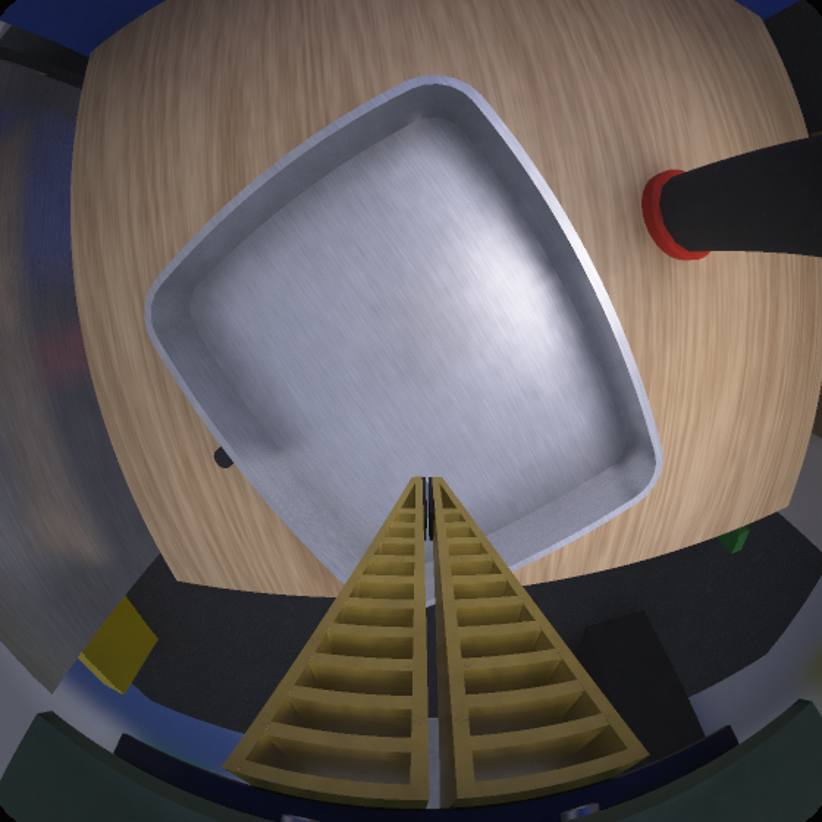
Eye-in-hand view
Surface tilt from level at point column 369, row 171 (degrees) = 0
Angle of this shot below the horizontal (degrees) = 70
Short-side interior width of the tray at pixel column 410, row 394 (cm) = 30
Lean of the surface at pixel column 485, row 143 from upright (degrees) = 0
